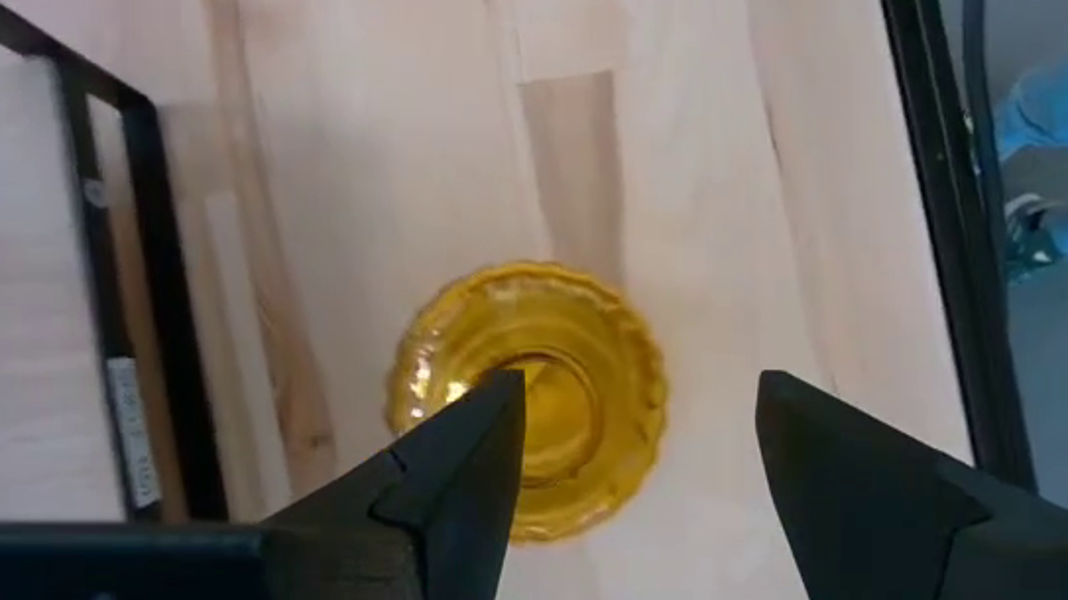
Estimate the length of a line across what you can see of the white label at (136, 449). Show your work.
Real span ≈ 3.6 cm
Opposite edges: (118, 359), (147, 504)
Apparent span = sqrt((147 - 118)^2 + (504 - 359)^2) = 148 px
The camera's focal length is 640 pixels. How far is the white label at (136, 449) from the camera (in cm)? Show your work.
Distance = focal length * real span / apparent span = 640 * 3.6 / 148 = 15.6 cm
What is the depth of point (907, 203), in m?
0.227
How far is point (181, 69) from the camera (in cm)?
19.9
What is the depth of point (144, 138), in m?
0.194
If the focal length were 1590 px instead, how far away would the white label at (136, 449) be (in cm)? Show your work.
Distance = focal length * real span / apparent span = 1590 * 3.6 / 148 = 38.7 cm
